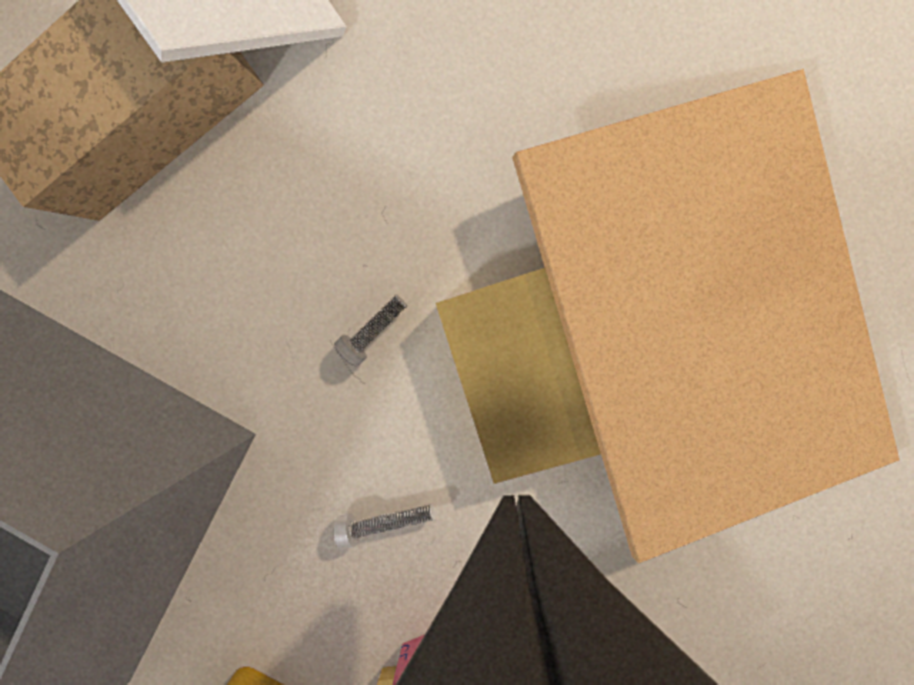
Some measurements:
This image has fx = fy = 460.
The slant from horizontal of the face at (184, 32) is 42°.
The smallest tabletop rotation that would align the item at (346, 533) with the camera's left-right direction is 15°.
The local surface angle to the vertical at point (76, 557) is 0°.
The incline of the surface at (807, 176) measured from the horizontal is 11°.
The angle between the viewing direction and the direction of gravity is 7°.
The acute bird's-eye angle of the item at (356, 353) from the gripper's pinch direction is 43°.
